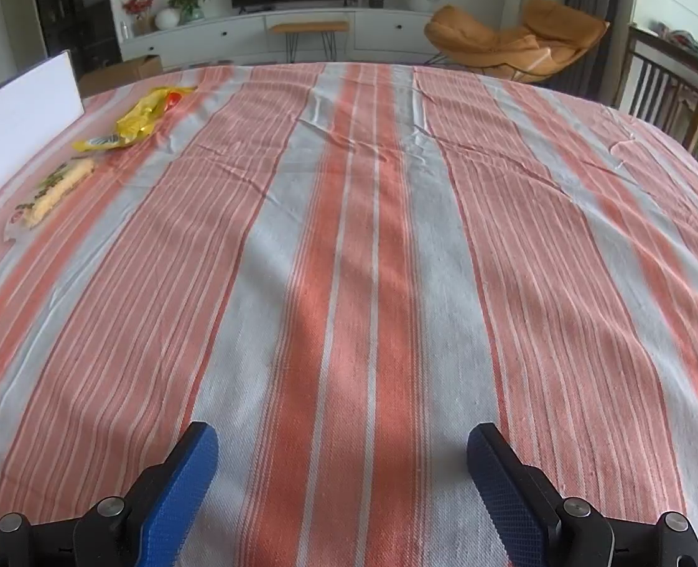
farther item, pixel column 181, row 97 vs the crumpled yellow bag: Pixel column 181, row 97
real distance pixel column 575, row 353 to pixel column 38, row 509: 21.4 centimeters
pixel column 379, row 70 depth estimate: 39.2 centimeters
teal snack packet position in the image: Not visible
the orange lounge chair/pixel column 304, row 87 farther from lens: The orange lounge chair
